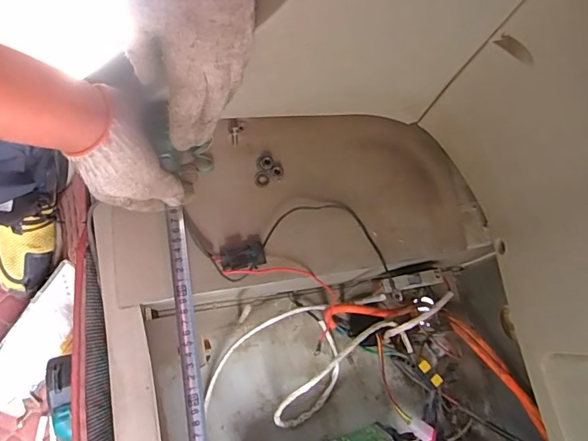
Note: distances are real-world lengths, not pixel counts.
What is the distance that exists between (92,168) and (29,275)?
400 millimetres

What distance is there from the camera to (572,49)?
32.7 cm

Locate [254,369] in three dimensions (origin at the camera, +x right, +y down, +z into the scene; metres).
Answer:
(-0.060, 0.212, 0.684)

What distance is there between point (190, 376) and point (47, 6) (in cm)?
51.3

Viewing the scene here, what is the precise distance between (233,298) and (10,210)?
33.9 centimetres

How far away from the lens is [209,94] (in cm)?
35.0

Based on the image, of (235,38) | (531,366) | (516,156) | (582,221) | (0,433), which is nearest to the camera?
(235,38)

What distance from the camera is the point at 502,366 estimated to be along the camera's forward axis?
2.122 ft

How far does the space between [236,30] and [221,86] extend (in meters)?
0.044

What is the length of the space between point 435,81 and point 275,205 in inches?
8.07

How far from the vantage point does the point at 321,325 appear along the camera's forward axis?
70.3cm

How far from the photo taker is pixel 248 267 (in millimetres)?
469

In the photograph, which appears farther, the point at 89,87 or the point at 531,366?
the point at 531,366

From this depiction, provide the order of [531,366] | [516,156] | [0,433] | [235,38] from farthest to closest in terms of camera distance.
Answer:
[0,433]
[531,366]
[516,156]
[235,38]

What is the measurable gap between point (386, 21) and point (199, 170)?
23.6 centimetres

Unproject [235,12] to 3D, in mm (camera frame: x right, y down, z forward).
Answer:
(-45, -157, 331)

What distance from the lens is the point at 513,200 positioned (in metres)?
0.449

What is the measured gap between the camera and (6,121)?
0.315m

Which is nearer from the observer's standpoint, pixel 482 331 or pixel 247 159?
pixel 247 159

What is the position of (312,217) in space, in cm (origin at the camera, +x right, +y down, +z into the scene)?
(1.8, -0.5, 50.0)

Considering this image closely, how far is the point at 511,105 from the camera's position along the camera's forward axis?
400 mm

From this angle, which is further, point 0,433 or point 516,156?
point 0,433

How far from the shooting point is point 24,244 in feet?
2.173
